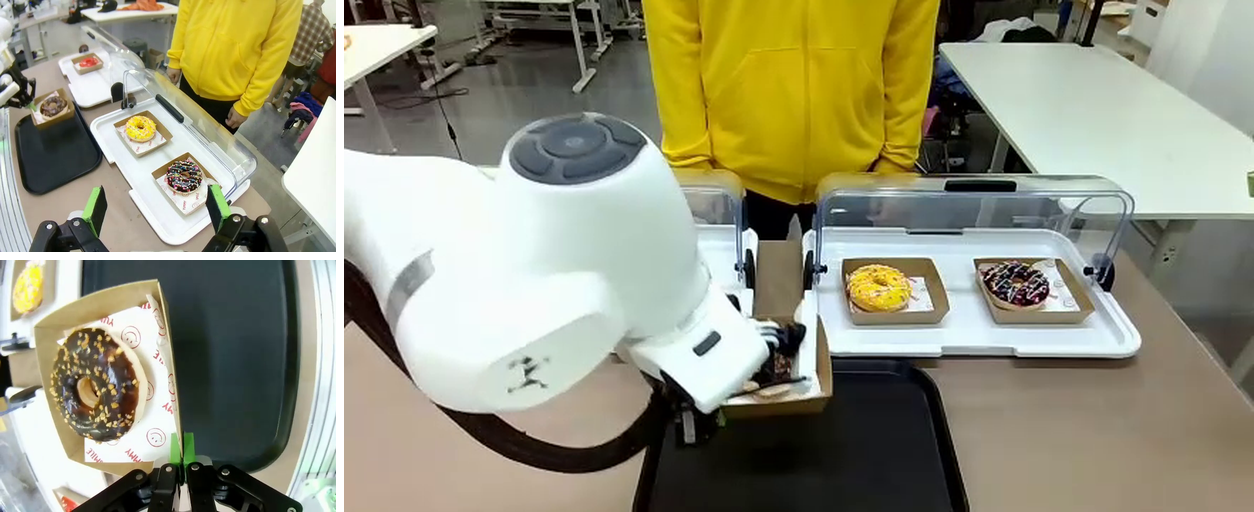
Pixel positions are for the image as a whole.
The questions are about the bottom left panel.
As far as I can tell, the box at <158, 329> is 124 mm from the camera.
The range from the camera to the spot at pixel <329, 413> is 287 mm.
Seen from the camera, the spot at pixel <275, 487> lies at a depth of 220 mm.
The vector from the spot at pixel <329, 413> to the box at <158, 329> has a length of 385 mm.
The spot at pixel <209, 317> sits 197 mm from the camera.
